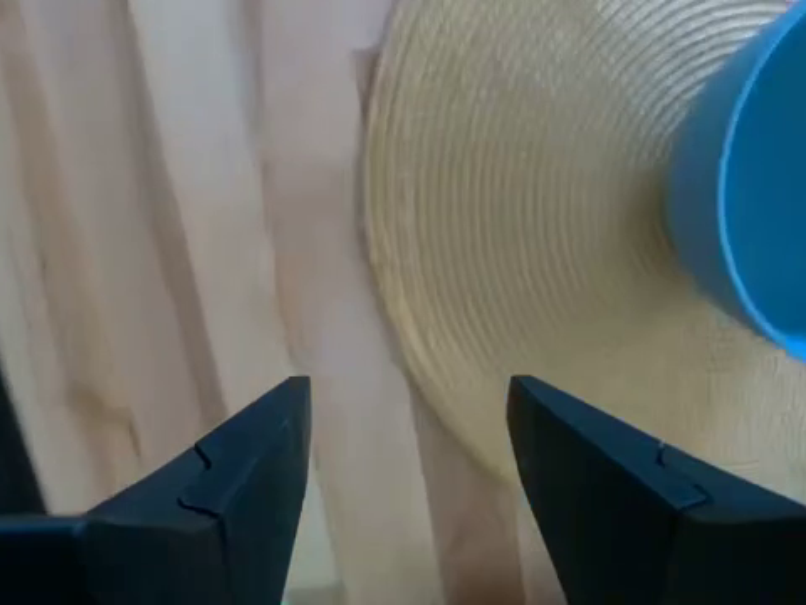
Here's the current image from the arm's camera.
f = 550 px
fingertips to the bowl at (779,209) along approach axis: 16.1 cm
the bowl lateral side vs the fingertips: right
the bowl up/down offset (gripper frame): up: 0.8 cm
